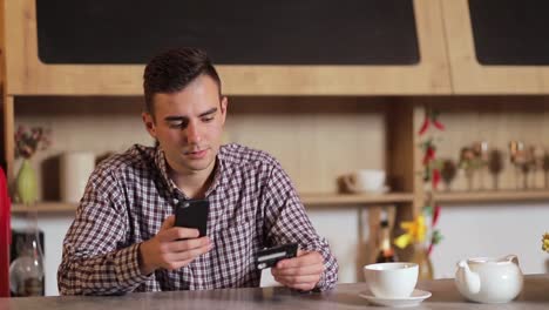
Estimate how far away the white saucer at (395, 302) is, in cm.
176.6
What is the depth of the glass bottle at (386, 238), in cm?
351.8
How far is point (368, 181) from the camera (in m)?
3.514
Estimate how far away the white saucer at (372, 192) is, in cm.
352.3
